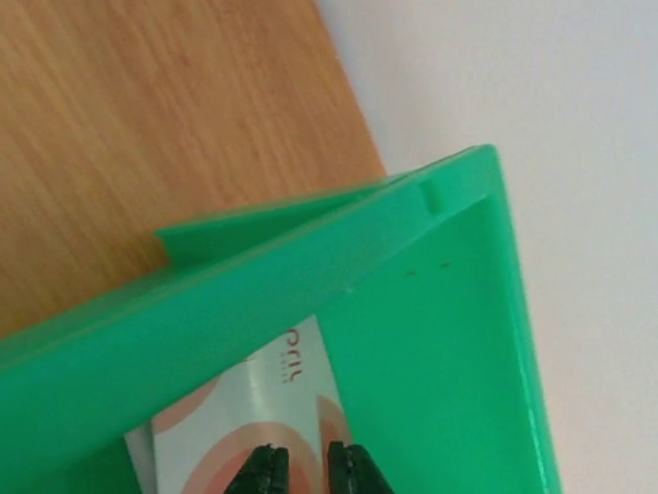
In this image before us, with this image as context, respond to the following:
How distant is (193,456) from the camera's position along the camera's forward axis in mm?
123

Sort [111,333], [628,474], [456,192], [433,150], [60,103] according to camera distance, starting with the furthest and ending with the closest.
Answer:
[628,474] → [433,150] → [60,103] → [456,192] → [111,333]

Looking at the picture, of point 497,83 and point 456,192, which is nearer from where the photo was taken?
point 456,192

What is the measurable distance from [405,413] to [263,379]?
41 millimetres

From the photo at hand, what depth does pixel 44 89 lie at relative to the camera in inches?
5.12

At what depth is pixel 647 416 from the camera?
0.250 m

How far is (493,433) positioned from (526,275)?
4.45 inches

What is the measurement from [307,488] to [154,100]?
0.112 metres

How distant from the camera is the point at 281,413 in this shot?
5.73 inches

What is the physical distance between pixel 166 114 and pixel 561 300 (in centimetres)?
17.4

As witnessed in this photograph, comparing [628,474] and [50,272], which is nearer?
[50,272]

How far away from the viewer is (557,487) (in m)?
0.143

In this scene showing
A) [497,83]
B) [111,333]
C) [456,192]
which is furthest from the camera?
[497,83]

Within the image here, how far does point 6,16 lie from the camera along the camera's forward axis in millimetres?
125

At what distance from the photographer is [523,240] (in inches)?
9.13

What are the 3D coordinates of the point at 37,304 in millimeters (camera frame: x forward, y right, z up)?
(123, -65, -13)

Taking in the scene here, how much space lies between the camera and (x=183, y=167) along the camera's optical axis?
6.29 inches

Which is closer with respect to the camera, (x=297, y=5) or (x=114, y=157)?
(x=114, y=157)

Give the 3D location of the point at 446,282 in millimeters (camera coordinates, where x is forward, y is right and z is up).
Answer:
(136, 28, -9)

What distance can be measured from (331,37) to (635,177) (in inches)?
4.78

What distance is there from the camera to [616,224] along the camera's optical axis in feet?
0.685

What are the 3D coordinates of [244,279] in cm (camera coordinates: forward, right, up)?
(6.6, -1.0, -0.4)

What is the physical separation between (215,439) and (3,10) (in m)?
0.107
